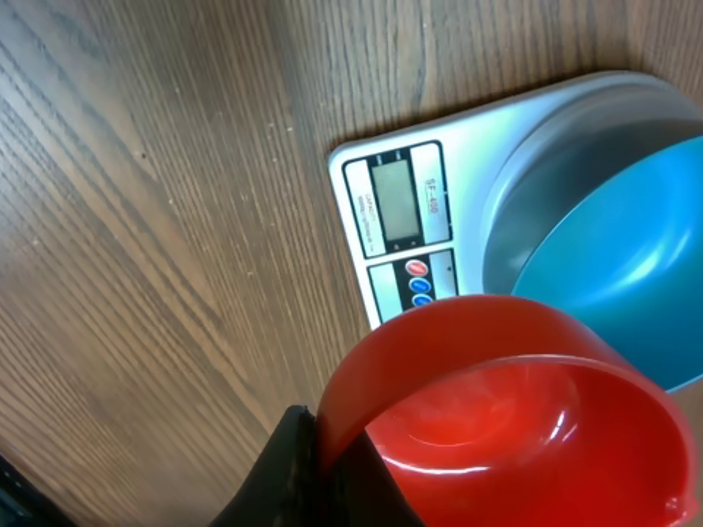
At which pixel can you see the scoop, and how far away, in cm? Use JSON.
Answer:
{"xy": [517, 410], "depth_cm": 11.0}

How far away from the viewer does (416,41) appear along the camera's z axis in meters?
0.250

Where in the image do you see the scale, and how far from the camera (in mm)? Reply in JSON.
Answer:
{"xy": [407, 207], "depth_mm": 282}

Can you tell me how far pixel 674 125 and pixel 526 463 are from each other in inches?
7.08

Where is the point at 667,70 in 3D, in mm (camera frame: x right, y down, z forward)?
(187, -114, 289)

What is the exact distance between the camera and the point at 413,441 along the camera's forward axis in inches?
4.33

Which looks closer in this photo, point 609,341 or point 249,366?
point 609,341

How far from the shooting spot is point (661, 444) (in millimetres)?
97

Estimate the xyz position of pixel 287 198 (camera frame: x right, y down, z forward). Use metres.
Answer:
(-0.039, -0.039, 0.285)

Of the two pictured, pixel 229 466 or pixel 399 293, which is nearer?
pixel 399 293

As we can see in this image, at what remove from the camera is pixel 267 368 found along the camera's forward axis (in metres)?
0.359

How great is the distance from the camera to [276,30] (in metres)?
0.233

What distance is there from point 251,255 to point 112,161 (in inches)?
3.81

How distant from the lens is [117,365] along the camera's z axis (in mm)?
329

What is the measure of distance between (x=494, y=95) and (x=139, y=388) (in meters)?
0.313

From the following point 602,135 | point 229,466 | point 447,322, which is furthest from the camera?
point 229,466

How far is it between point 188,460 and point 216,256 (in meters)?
0.211

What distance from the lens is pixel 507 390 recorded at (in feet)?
0.352

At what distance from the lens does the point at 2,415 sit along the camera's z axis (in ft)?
1.094
